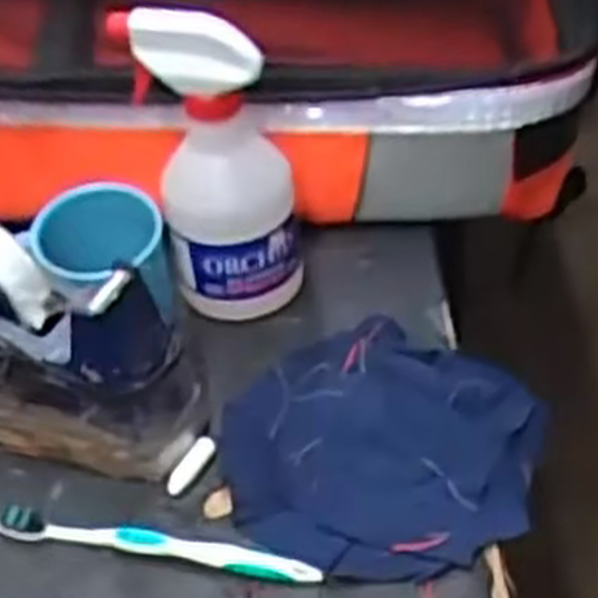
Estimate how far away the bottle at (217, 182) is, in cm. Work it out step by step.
Edge pixels: (174, 8), (264, 317)
Actual size ~ 18.6 cm
Apparent size = sqrt((264 - 174)**2 + (317 - 8)**2) = 322 px
Focal length ~ 1130 px
Depth = focal length * actual size / apparent size = 1130 * 18.6 / 322 = 65.3 cm
